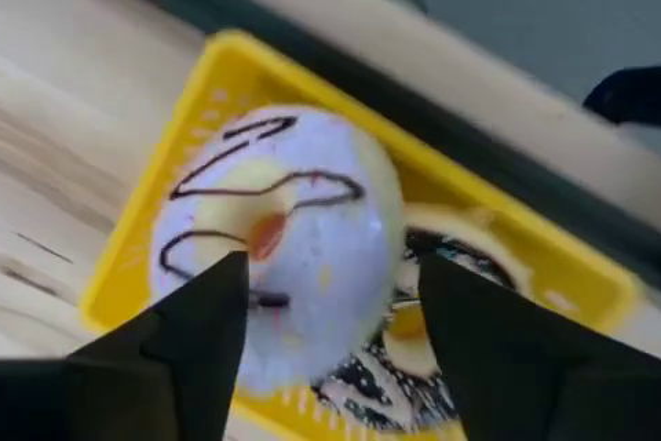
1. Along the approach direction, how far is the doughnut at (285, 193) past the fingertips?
roughly 1.2cm
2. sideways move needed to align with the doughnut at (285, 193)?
left 1.3cm
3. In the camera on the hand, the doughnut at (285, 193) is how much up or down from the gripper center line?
up 1.6cm
